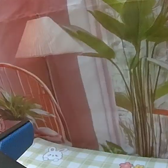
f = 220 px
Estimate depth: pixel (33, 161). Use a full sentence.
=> The distance between the lens and pixel (33, 161) is 74.1 centimetres.
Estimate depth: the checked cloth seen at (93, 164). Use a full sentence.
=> The distance between the lens and the checked cloth seen at (93, 164) is 68.5 centimetres.
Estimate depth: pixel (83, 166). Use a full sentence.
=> The distance between the lens and pixel (83, 166) is 68.5 centimetres.
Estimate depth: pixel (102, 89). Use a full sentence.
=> The distance between the lens and pixel (102, 89) is 68.6 centimetres.
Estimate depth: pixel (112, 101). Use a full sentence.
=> The distance between the lens and pixel (112, 101) is 69.2 centimetres.
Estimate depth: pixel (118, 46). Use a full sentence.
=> The distance between the lens and pixel (118, 46) is 60.9 centimetres.
